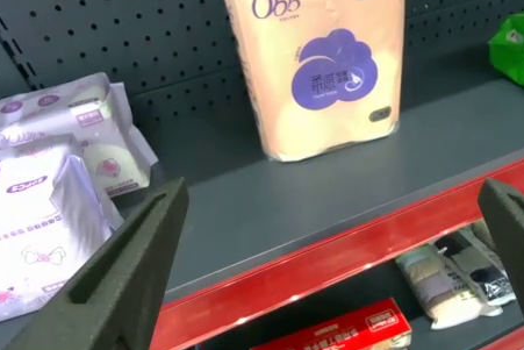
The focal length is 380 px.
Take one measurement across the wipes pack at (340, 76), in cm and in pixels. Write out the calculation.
True span ≈ 15.7 cm
Opposite edges: (245, 76), (400, 76)
Span in the image = 400 − 245 = 155 px
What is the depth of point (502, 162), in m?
0.365
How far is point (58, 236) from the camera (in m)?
0.271
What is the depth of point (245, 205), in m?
0.371
